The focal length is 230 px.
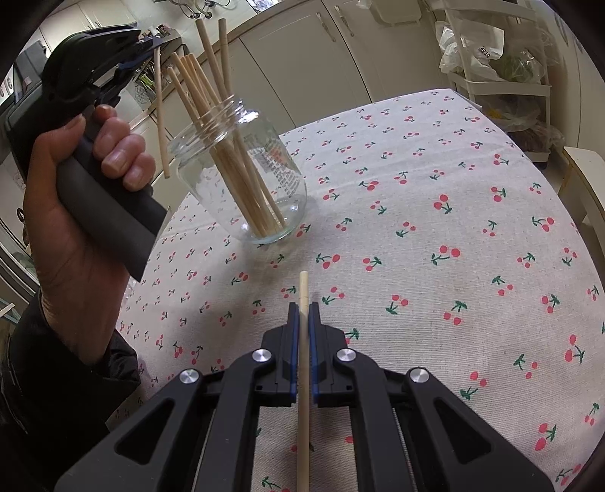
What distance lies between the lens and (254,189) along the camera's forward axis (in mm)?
164

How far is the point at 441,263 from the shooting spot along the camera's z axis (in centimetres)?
11.9

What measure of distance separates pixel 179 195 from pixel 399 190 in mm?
1374

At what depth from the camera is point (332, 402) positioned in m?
0.066

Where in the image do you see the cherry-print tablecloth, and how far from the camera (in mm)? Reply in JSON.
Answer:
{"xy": [435, 227], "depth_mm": 134}

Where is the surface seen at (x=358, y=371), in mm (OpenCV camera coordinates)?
(18, 39, 69)

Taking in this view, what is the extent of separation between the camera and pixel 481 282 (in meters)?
0.098

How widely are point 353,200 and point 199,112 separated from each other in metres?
0.147

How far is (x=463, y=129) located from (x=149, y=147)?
1436 millimetres

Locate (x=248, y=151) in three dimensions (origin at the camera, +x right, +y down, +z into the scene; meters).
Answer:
(-0.039, -0.070, 0.146)

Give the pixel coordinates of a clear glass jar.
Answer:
(261, 178)

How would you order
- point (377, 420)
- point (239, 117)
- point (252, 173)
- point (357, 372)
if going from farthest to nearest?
point (252, 173) → point (239, 117) → point (357, 372) → point (377, 420)

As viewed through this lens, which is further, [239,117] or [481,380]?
[239,117]

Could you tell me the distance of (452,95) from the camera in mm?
214

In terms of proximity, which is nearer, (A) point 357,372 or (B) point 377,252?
(A) point 357,372

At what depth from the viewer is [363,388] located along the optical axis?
6.1 centimetres

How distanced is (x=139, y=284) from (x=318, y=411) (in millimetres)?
322

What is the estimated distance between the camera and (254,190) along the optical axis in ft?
0.542

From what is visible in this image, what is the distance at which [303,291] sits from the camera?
0.141 m
